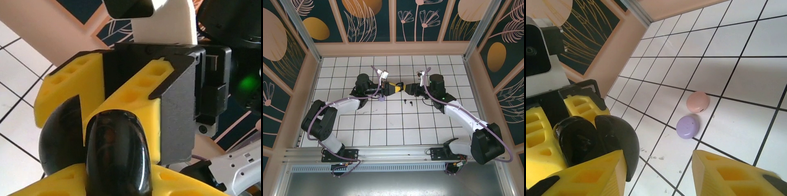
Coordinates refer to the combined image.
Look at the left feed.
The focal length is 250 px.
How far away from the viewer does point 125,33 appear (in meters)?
0.652

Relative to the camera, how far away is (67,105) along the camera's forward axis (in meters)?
0.107

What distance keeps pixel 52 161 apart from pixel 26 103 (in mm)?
377

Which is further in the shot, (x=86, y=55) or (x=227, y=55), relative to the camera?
(x=86, y=55)

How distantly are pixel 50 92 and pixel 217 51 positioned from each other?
0.343 ft

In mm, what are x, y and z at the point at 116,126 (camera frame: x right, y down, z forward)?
(-4, 9, 75)

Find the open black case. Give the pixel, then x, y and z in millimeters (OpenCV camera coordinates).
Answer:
[117, 177], at (-3, 21, 65)

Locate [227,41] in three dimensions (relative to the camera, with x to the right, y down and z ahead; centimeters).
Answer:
(8.1, -4.7, 20.9)

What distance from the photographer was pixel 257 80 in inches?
9.41

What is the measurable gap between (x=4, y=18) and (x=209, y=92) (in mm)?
617

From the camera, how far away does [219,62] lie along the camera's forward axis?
0.153 meters

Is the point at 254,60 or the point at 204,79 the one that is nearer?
the point at 204,79

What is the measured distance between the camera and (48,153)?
0.101 metres

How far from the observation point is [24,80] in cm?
48.3

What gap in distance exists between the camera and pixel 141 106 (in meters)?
0.111

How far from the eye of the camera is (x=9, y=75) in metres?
0.456

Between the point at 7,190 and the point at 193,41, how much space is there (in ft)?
0.953

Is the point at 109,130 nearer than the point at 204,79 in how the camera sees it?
Yes
